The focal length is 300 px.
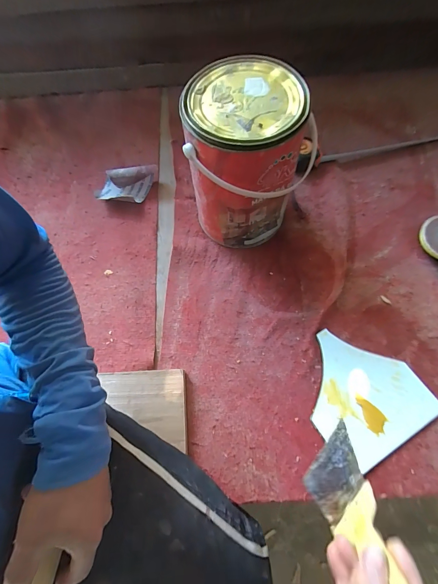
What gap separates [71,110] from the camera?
74.4cm

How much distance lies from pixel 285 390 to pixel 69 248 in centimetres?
49.9

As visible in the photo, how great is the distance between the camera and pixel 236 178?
0.40m

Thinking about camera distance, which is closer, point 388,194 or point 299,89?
point 299,89

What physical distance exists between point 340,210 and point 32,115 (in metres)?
0.78

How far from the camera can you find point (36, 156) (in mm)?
692

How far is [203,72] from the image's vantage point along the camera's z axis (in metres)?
0.43

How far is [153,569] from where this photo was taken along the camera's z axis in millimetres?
332

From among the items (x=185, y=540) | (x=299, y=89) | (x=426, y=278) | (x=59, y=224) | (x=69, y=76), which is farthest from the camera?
(x=69, y=76)

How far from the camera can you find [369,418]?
1.527 feet

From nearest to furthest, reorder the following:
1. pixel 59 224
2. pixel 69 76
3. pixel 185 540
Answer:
pixel 185 540 < pixel 59 224 < pixel 69 76

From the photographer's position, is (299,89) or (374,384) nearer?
(299,89)

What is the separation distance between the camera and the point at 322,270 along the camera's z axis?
572mm

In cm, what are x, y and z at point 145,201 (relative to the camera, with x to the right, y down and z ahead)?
(-15.8, -19.5, 63.9)

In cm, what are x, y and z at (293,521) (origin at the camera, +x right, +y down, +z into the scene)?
(24.9, 77.1, 99.4)

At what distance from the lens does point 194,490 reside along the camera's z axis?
395 mm

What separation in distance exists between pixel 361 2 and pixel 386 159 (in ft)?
1.17

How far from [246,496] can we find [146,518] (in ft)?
0.55

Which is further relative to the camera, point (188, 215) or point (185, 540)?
point (188, 215)

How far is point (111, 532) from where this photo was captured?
13.00 inches

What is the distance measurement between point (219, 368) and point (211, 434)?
4.04 inches

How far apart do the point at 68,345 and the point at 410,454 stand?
0.51 meters

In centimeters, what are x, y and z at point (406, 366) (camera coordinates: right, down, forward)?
(30.9, 12.2, 48.7)
